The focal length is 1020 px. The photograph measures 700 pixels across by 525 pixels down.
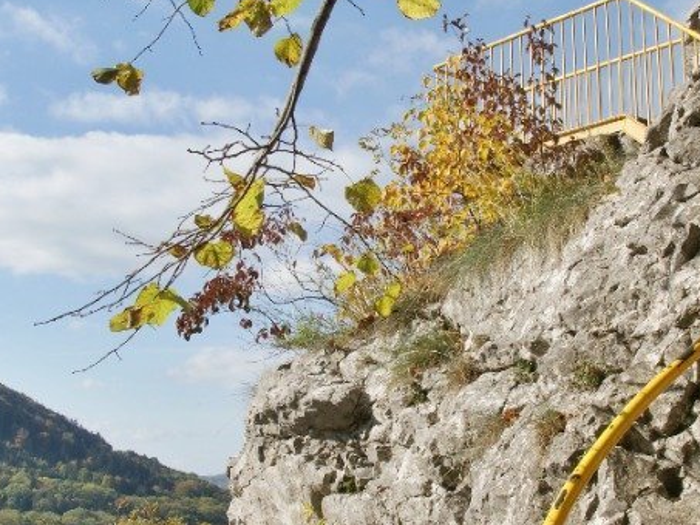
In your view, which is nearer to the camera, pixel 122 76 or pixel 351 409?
pixel 122 76

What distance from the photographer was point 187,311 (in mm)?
2459

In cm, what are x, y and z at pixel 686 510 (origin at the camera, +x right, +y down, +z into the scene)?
(148, 109, 431)

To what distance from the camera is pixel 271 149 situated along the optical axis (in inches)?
102

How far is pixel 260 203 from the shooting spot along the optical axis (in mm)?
2607

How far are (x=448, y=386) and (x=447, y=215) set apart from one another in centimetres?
262

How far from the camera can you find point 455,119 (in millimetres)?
9388

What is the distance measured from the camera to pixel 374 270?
2859 millimetres

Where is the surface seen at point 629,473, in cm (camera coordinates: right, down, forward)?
(128, 97, 454)

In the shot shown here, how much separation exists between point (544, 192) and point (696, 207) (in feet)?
9.30

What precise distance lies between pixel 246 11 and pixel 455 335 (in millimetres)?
5570

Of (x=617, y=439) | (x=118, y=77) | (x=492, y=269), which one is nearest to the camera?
(x=118, y=77)

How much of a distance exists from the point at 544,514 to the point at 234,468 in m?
5.90

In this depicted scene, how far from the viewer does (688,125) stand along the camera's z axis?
595 cm

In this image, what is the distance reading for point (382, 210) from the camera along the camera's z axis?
972 centimetres

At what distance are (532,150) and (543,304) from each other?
10.3 feet

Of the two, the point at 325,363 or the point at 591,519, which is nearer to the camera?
the point at 591,519

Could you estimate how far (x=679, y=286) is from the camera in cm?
508

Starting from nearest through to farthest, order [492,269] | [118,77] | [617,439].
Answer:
[118,77] < [617,439] < [492,269]

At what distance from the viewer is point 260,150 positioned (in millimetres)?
2604

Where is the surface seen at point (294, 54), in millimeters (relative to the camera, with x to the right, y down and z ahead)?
(-134, -517, 2576)

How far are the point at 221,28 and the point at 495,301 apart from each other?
526cm

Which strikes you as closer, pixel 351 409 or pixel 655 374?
pixel 655 374
